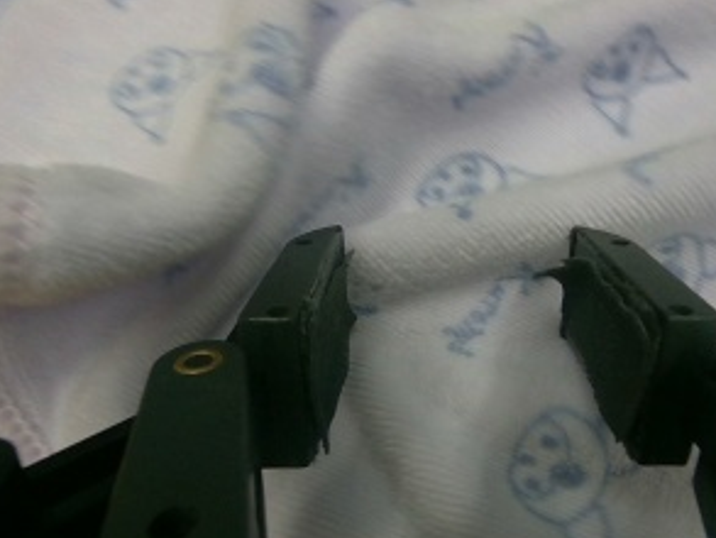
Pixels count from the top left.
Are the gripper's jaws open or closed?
The jaws are open, with a gap between them.
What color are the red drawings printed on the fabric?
They're blue, not red.
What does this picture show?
A dark gripper is held over rumpled, pale fabric printed with small cartoon animal drawings.
Determine whether the towel at (453, 106) is located at a distance greater than 8.8cm from the camera. (yes/no)
Yes.
